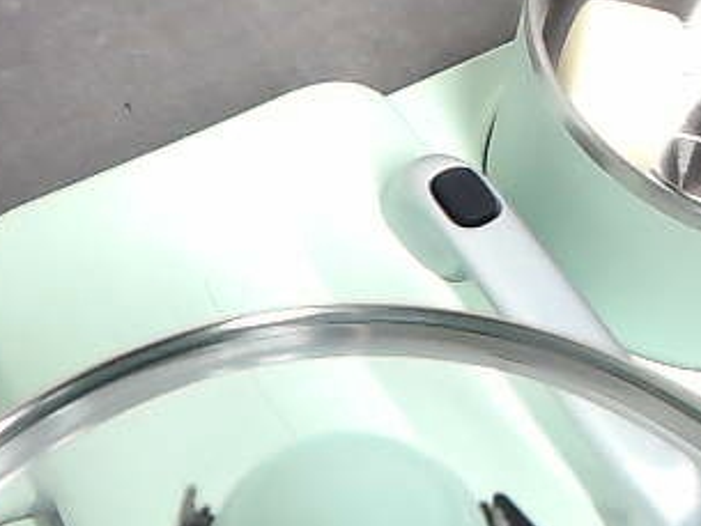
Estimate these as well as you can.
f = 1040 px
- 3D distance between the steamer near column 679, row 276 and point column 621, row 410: 14.9 centimetres.
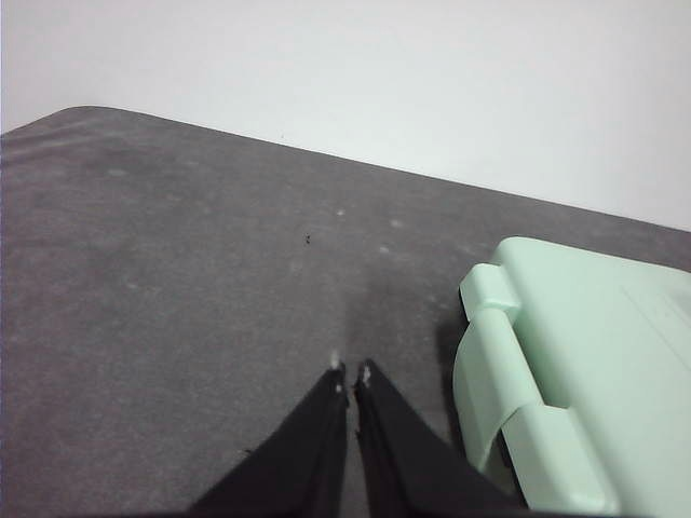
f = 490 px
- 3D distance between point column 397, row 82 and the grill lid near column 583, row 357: 51.0 centimetres.
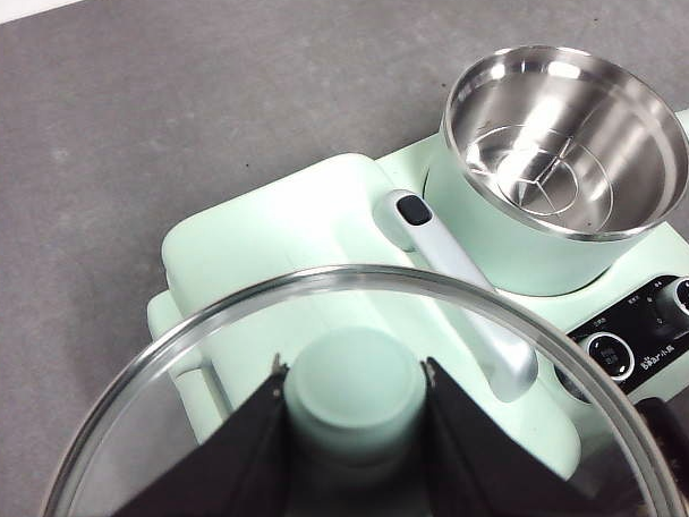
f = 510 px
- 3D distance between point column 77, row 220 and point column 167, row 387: 19.4 centimetres.
